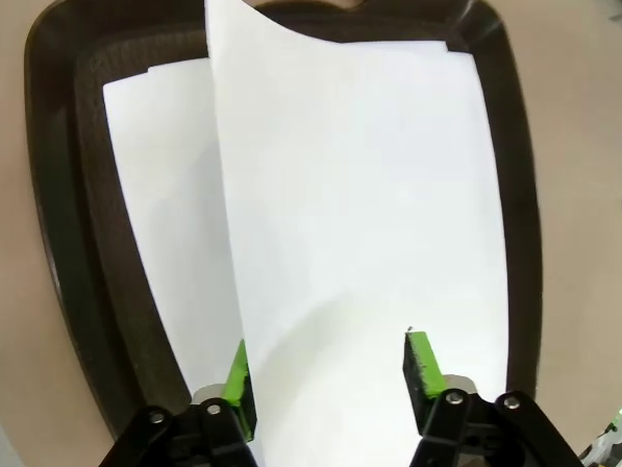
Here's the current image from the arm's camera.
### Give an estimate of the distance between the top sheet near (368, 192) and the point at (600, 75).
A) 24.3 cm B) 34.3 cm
B) 34.3 cm

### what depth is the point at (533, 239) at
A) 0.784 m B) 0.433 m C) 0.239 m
C) 0.239 m

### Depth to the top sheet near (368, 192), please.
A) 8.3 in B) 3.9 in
A) 8.3 in

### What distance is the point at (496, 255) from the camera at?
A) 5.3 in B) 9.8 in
B) 9.8 in

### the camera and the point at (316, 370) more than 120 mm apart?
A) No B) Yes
B) Yes

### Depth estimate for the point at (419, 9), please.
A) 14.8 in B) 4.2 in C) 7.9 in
C) 7.9 in

